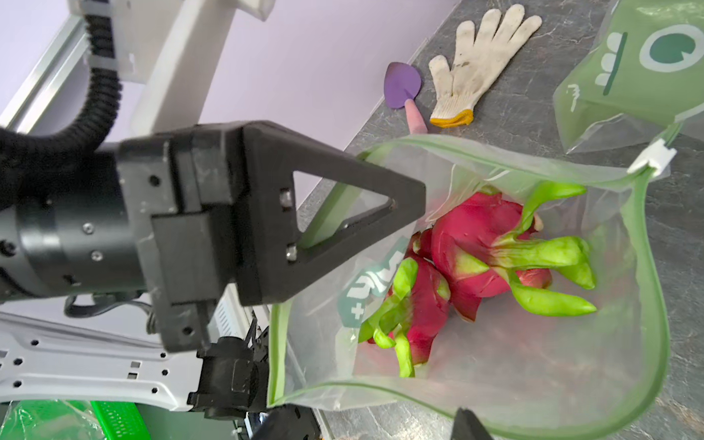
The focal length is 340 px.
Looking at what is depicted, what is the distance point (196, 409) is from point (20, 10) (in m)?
0.482

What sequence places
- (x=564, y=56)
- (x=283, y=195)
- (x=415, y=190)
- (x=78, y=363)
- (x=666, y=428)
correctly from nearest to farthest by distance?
1. (x=283, y=195)
2. (x=415, y=190)
3. (x=666, y=428)
4. (x=78, y=363)
5. (x=564, y=56)

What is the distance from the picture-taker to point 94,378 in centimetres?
35.0

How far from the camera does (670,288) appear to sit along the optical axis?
11.19 inches

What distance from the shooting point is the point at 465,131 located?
19.57 inches

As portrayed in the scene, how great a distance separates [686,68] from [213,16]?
13.80 inches

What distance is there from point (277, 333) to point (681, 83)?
35.1cm

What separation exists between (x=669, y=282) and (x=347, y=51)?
1.818 ft

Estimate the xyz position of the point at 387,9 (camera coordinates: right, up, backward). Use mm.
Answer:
(64, 347, -622)

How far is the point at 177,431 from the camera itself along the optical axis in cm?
61.6

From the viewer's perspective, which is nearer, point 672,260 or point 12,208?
point 12,208

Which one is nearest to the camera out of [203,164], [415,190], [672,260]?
[203,164]

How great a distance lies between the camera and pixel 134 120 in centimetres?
11.3

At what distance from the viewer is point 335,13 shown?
59.0 centimetres

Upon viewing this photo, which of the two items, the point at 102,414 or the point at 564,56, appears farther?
the point at 102,414

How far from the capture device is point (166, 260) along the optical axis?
10.3 cm

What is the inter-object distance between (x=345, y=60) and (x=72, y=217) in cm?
58.1

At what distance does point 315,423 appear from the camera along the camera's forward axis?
1.475ft

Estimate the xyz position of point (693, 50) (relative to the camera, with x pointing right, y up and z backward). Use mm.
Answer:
(273, 126, -265)

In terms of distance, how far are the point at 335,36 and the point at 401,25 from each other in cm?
13.2

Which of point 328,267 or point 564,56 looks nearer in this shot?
point 328,267

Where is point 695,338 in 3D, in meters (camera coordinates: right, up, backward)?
(0.283, -0.091, -0.261)

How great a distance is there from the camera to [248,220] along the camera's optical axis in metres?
0.121
